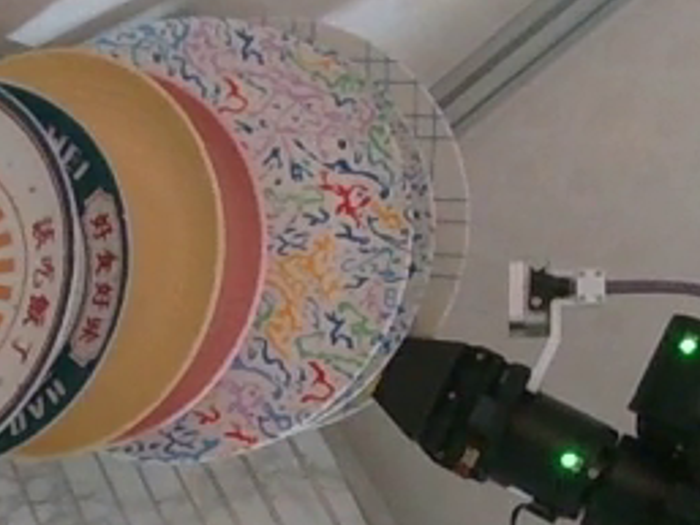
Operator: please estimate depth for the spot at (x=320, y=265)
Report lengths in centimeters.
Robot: 57.8 cm
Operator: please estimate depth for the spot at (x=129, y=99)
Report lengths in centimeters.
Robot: 49.4 cm
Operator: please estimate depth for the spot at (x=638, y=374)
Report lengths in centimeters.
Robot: 76.9 cm
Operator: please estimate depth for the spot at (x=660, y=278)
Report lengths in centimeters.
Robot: 76.9 cm
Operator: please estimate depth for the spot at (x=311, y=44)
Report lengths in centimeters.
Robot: 60.8 cm
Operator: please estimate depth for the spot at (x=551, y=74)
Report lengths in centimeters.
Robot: 83.2 cm
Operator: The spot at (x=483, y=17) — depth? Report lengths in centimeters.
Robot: 80.2 cm
